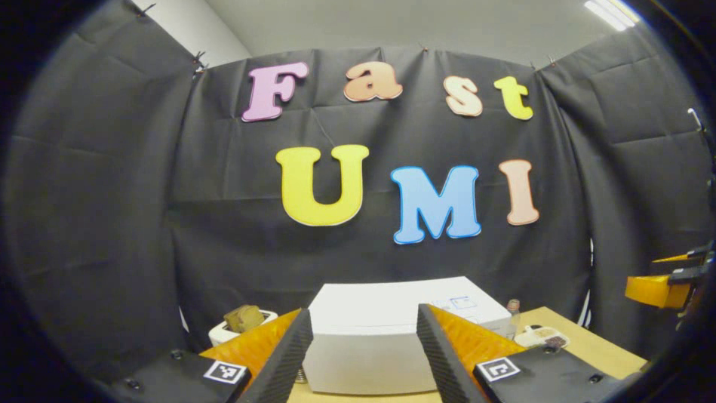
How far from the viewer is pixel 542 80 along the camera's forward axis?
100.9cm

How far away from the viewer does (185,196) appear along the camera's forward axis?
77.7 centimetres

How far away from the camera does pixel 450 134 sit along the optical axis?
944 millimetres

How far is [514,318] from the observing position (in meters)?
0.43

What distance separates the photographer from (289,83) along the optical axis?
966mm

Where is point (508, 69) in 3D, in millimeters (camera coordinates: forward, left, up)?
(1027, -895, 895)

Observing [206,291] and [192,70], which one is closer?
[206,291]

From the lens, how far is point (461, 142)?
3.082 feet

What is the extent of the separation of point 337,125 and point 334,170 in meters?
0.22

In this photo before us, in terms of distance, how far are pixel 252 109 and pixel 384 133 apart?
595mm

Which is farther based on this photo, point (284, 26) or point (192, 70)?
point (284, 26)

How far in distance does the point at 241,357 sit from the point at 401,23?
2233mm

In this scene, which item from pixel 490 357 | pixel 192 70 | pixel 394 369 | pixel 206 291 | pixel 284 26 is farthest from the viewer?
pixel 284 26

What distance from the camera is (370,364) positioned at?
37.3 centimetres

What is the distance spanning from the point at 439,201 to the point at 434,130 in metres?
0.35

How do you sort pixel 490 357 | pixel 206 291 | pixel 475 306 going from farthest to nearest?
1. pixel 206 291
2. pixel 475 306
3. pixel 490 357

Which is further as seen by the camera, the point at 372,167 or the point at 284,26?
the point at 284,26

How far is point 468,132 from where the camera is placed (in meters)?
0.95

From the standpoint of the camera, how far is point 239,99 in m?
0.93

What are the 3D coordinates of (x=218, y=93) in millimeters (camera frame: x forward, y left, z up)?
(906, 670, 582)

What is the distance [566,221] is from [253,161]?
1.41 meters

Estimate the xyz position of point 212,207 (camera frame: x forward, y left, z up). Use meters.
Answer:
(0.797, 0.553, -0.025)

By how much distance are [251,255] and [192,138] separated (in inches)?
24.53
